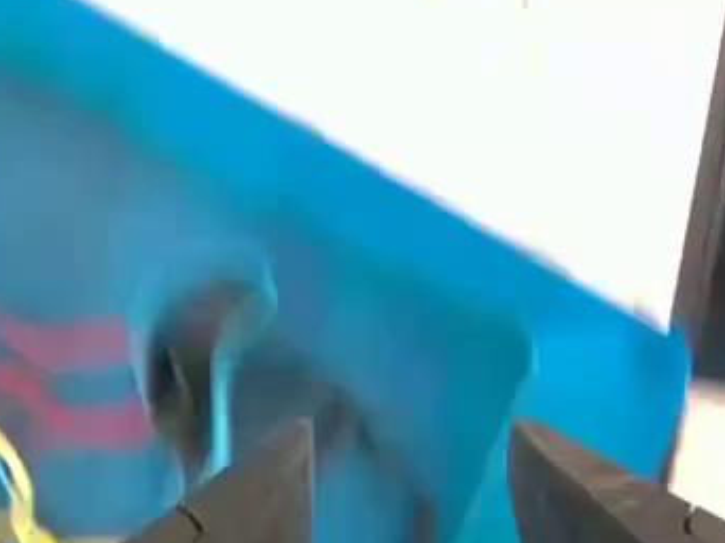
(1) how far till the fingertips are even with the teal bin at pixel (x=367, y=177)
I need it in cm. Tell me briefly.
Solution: The approach-axis offset between the TCP and the teal bin at pixel (x=367, y=177) is 9.3 centimetres.
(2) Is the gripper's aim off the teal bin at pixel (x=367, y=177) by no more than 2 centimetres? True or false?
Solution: false
